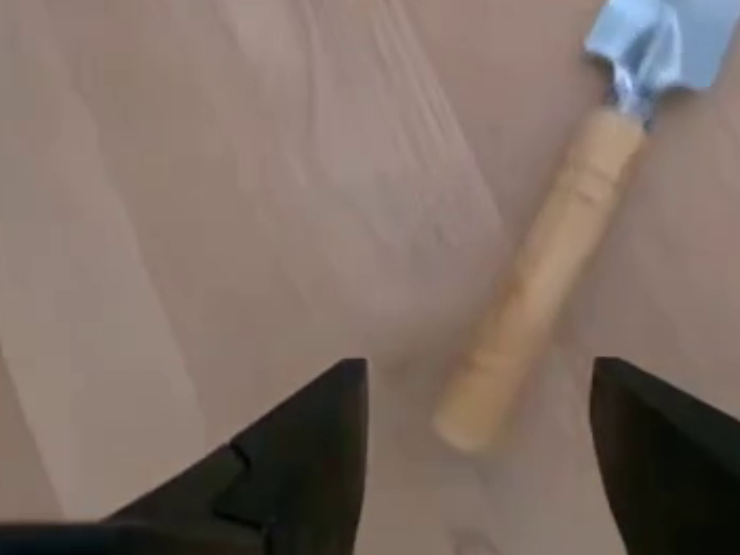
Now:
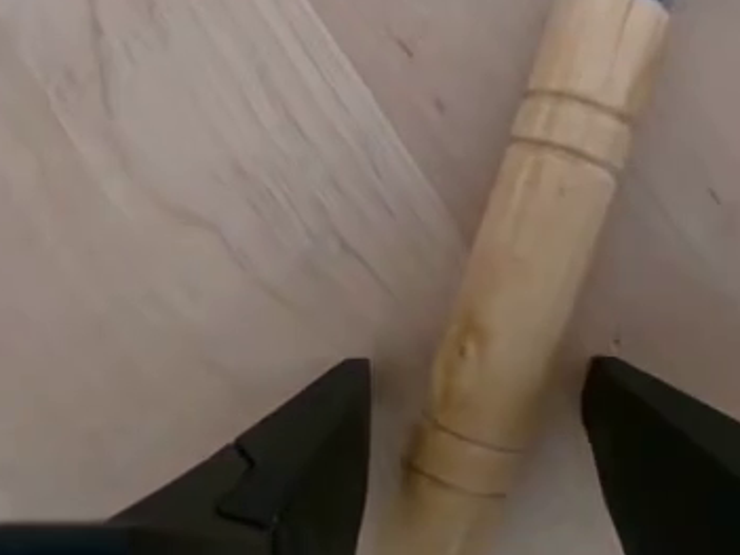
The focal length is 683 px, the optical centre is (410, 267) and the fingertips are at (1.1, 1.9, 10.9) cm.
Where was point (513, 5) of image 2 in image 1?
[558, 114]
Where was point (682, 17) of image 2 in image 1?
[656, 142]
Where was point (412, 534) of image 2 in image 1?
[465, 397]
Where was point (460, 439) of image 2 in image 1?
[499, 349]
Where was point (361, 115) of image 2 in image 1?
[462, 158]
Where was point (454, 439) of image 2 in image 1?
[493, 352]
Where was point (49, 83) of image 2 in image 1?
[282, 120]
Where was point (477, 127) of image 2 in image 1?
[528, 176]
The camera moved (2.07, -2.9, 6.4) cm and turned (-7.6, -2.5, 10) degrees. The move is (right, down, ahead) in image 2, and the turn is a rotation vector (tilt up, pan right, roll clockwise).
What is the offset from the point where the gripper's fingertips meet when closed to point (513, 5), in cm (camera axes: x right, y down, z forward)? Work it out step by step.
In image 1: (558, 114)
Lens distortion: small
With the camera's turn undone = (558, 114) rotated by (7.6, 2.5, -10) degrees = (558, -14)
Parallax in x = 558 - 513 = 45 px
Pixels from centre = 558 - 410 = 148 px
Depth = (focal length * move right - pixels from centre * move ahead) / parallax = (683 * 2.07 - 148 * 6.4) / 45 = (1413.81 - 947.2) / 45 = 466.61 / 45 = 10.4 cm
Right of the camera = (x - centre x) * depth / focal length = (513 - 410) * 10.4 / 683 = 1.6 cm
Down from the camera = (y - centre y) * depth / focal length = (5 - 267) * 10.4 / 683 = -4.0 cm
From the fingertips = (right, down, depth) - fingertips = (1.6, -4.0, 10.4) - (1.1, 1.9, 10.9) = (0.5, -5.9, -0.5) cm
Between the fingers? no
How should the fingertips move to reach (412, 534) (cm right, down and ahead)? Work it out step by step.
In image 1: (465, 397)
Lens distortion: small
With the camera's turn undone = (465, 397) rotated by (7.6, 2.5, -10) degrees = (508, 292)
Parallax in y = 292 - 534 = -242 px
Pixels from centre = 292 - 267 = 25 px
Depth = (focal length * move down - pixels from centre * move ahead) / parallax = (683 * (-2.9) - 25 * 6.4) / (-242) = (-1980.7 - 160) / (-242) = -2140.7 / (-242) = 8.8 cm
Right of the camera = (x - centre x) * depth / focal length = (412 - 410) * 8.8 / 683 = 0.0 cm
Down from the camera = (y - centre y) * depth / focal length = (534 - 267) * 8.8 / 683 = 3.4 cm
From the fingertips = (right, down, depth) - fingertips = (0.0, 3.4, 8.8) - (1.1, 1.9, 10.9) = (-1.1, 1.5, -2.1) cm
Between the fingers? maybe
